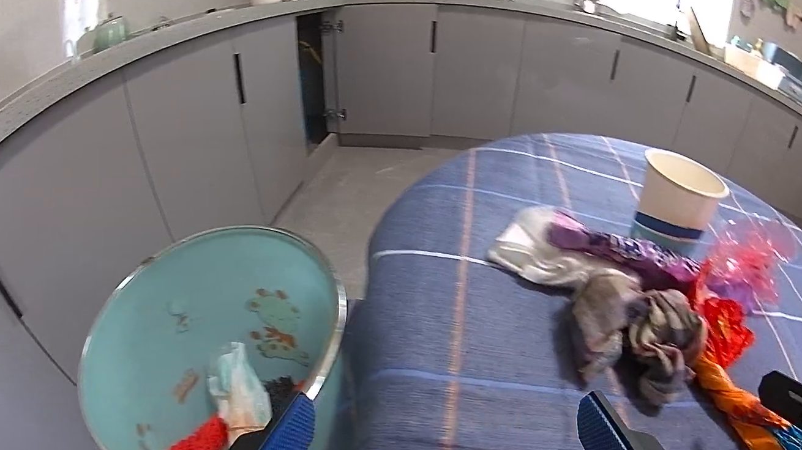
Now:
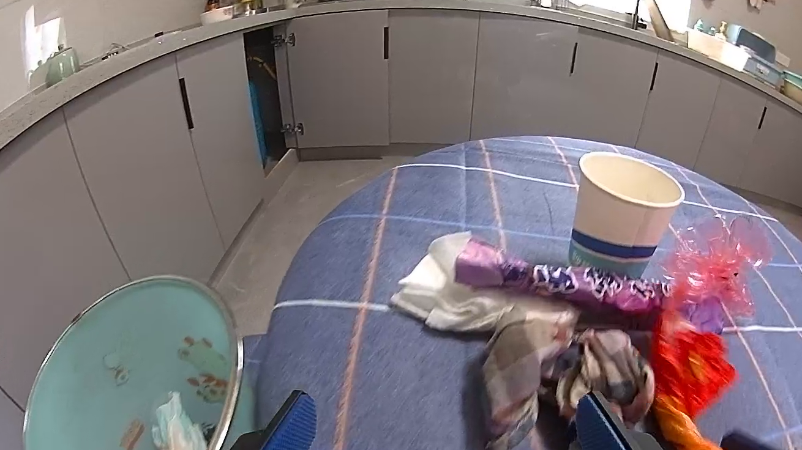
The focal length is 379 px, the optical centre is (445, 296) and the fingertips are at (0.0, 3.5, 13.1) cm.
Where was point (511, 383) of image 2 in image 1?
[602, 319]
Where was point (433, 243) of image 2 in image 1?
[519, 213]
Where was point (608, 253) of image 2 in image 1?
[667, 232]
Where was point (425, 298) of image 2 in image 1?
[519, 255]
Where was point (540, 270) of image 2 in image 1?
[617, 238]
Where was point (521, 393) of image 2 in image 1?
[610, 327]
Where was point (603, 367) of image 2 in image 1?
[667, 315]
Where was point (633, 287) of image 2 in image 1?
[685, 262]
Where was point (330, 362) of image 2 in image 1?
[440, 300]
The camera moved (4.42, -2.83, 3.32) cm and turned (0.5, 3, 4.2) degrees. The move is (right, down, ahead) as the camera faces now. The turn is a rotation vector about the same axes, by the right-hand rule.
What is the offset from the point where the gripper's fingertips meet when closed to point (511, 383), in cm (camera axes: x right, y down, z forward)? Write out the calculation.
Match in image 1: (602, 319)
Lens distortion: small
Corrected for the turn = (602, 319) rotated by (-0.5, -3, -4.2) degrees = (581, 311)
Shift in y = 311 - 383 = -72 px
Pixels from centre = 311 - 296 = 15 px
Depth = (focal length × move down - pixels from centre × move ahead) / shift = (379 × (-2.83) - 15 × 3.32) / (-72) = (-1072.57 - 49.8) / (-72) = -1122.37 / (-72) = 15.6 cm
Right of the camera = (x - centre x) × depth / focal length = (511 - 445) × 15.6 / 379 = 2.7 cm
Down from the camera = (y - centre y) × depth / focal length = (383 - 296) × 15.6 / 379 = 3.6 cm
Offset = (right, down, depth) - fingertips = (2.7, 3.6, 15.6) - (0.0, 3.5, 13.1) = (2.7, 0.1, 2.5) cm
Would the fingertips close on that exact spot? no
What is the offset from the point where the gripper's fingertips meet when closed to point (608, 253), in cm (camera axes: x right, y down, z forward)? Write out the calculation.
Match in image 1: (667, 232)
Lens distortion: too large to triangulate
Depth ≈ 20.6 cm
Right of the camera ≈ 9.6 cm
Down from the camera ≈ -2.5 cm
Offset = (right, down, depth) - fingertips = (9.6, -2.5, 20.6) - (0.0, 3.5, 13.1) = (9.6, -6.0, 7.5) cm
Would the fingertips close on that exact spot? no
